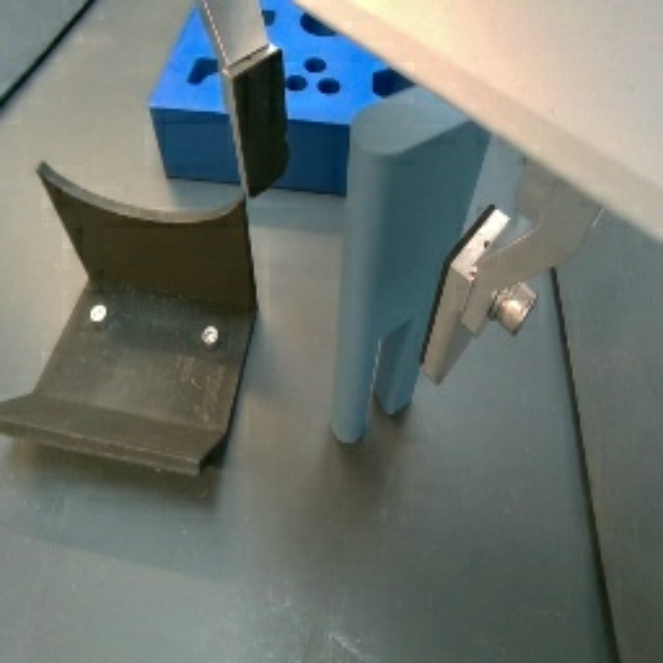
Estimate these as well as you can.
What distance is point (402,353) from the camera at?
207 mm
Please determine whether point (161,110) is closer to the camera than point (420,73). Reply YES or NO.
NO
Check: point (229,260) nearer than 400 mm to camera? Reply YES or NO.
YES
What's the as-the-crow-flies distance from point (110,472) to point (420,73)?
227 mm
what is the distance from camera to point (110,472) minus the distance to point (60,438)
30 mm
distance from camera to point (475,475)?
233 mm
